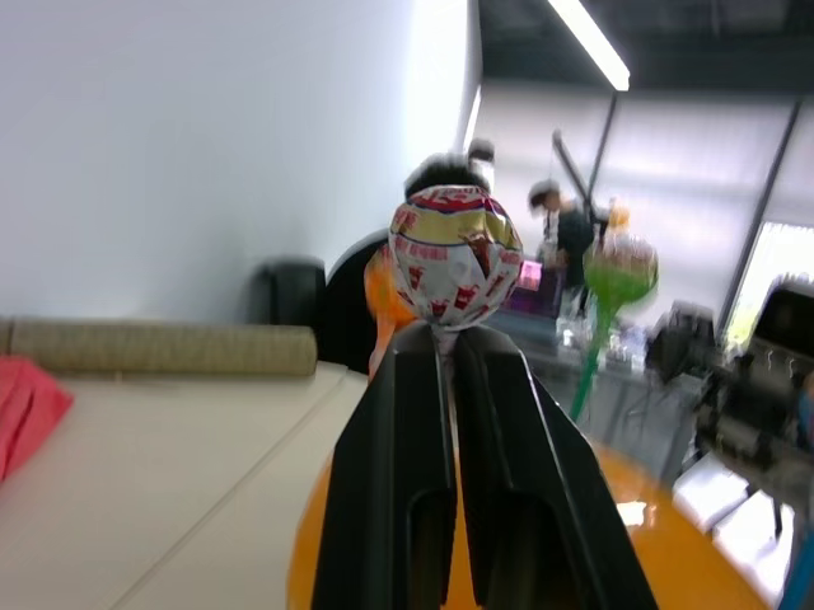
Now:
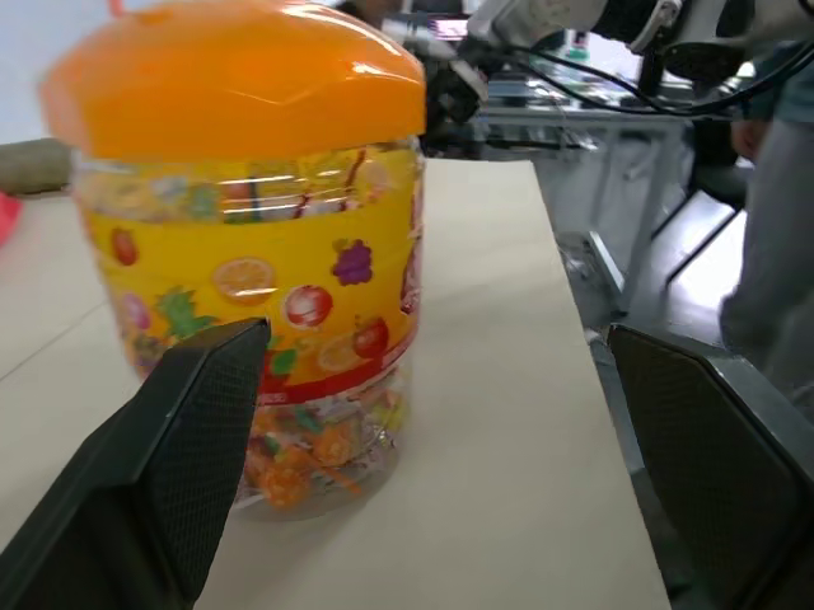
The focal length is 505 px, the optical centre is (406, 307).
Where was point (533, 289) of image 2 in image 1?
out of view
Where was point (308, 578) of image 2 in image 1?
out of view
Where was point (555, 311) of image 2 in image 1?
out of view
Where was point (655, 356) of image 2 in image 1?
on the gripper
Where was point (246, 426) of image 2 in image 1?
on the gripper
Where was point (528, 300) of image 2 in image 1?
out of view
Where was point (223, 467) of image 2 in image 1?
on the gripper
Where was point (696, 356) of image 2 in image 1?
on the gripper
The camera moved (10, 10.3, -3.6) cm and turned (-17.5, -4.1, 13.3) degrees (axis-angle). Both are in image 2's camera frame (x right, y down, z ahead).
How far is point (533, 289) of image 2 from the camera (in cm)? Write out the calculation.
Same point in image 1: out of view, so can't triangulate
Estimated depth ≈ 42.0 cm
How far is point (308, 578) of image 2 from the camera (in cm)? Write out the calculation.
Same point in image 1: out of view, so can't triangulate
Estimated depth ≈ 19.7 cm
